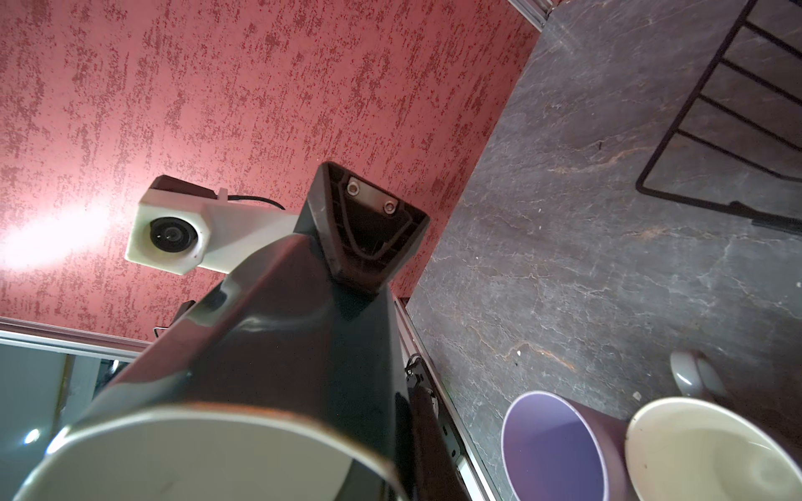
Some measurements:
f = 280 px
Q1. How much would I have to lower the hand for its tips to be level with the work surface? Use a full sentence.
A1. To bring its tips level with the work surface, the hand must descend 312 millimetres.

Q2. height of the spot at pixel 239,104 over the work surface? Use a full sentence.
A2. Relative to the work surface, the height of the spot at pixel 239,104 is 493 millimetres.

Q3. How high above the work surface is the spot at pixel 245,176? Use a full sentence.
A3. The spot at pixel 245,176 is 446 millimetres above the work surface.

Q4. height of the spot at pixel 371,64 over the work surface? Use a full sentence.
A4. Measured up from the work surface, the spot at pixel 371,64 is at 291 millimetres.

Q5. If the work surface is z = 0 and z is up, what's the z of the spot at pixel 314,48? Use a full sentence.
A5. The spot at pixel 314,48 is 400 millimetres above the work surface.

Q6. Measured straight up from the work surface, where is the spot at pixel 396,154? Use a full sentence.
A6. Relative to the work surface, the height of the spot at pixel 396,154 is 165 millimetres.

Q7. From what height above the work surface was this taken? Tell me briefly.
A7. The lens's height over the work surface is 364 millimetres.

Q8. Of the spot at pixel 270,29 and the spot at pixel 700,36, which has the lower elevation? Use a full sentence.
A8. Of the spot at pixel 270,29 and the spot at pixel 700,36, the spot at pixel 700,36 is lower.

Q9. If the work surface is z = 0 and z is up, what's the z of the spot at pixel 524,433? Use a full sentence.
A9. The spot at pixel 524,433 is 106 millimetres above the work surface.

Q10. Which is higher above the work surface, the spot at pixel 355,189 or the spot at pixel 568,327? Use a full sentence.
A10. Of the spot at pixel 355,189 and the spot at pixel 568,327, the spot at pixel 355,189 is higher.

